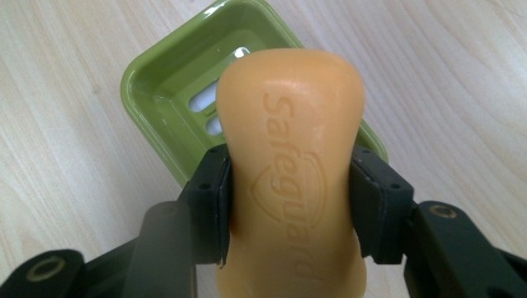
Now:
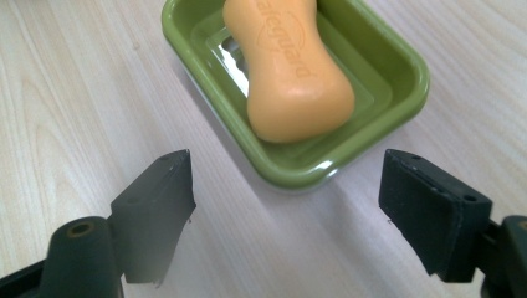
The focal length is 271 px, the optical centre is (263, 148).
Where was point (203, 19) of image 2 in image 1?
[168, 77]
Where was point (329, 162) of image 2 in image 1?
hidden
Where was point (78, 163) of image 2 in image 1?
[44, 220]
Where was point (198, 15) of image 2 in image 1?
[162, 75]
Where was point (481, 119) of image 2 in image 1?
[431, 191]
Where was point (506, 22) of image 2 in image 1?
[467, 93]
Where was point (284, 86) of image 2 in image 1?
moved
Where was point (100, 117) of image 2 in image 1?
[62, 170]
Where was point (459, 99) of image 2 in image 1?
[415, 170]
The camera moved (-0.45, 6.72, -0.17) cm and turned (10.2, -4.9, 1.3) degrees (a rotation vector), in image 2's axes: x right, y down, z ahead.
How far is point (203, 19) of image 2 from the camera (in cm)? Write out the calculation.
In image 1: (168, 77)
Lens distortion: small
Corrected for the turn = (168, 77) rotated by (-10.2, 4.9, -1.3) degrees = (195, 130)
Parallax in y = 130 − 19 = 111 px
Pixels from centre = 130 − 148 = -18 px
Depth = (focal length × move down − pixels from centre × move ahead) / parallax = (271 × 6.72 − (-18) × (-0.17)) / 111 = (1821.12 − 3.06) / 111 = 1818.06 / 111 = 16.4 cm
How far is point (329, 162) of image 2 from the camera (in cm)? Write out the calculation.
In image 1: hidden, so can't triangulate
Estimated depth ≈ 11.6 cm
